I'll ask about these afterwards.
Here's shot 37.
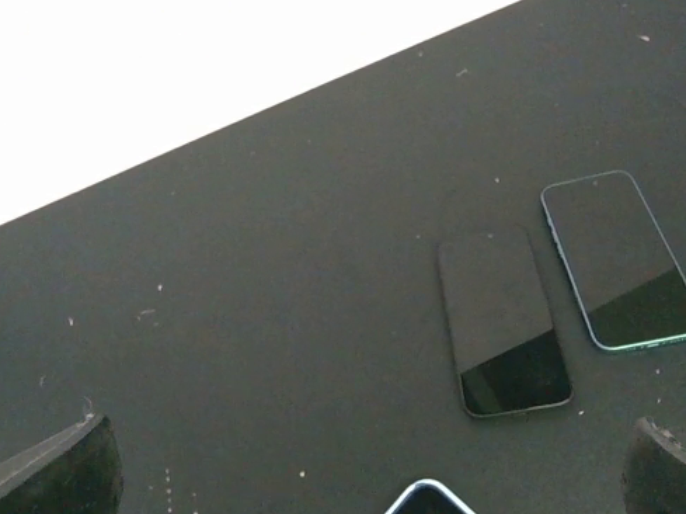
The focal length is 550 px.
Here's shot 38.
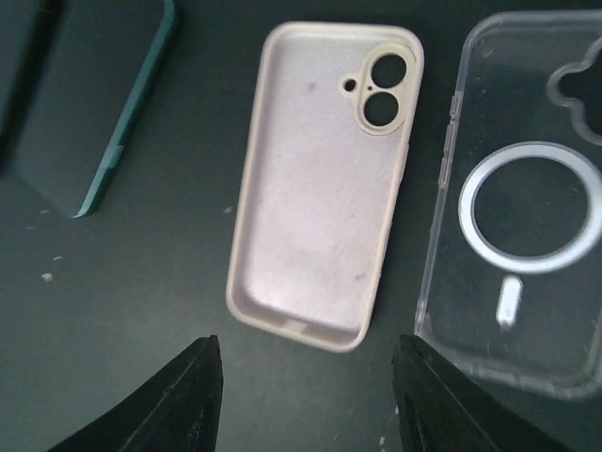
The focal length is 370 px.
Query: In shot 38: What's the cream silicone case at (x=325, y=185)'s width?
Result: 7.8 cm.
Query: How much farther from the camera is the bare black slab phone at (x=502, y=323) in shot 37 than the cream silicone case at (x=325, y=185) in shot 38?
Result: 20.0 cm.
